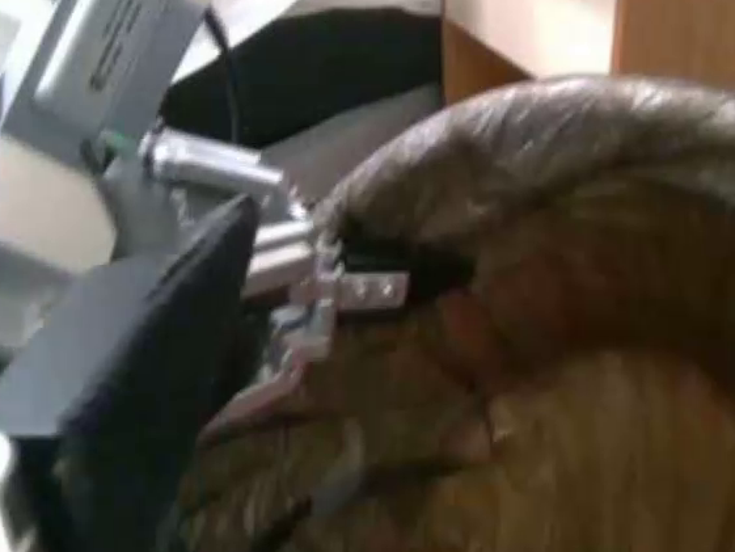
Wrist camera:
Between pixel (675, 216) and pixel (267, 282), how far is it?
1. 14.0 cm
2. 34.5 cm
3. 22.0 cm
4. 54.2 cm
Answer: 1
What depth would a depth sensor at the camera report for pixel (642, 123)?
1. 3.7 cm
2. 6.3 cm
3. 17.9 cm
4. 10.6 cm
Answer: 3
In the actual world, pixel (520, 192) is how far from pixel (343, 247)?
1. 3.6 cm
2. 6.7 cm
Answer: 2
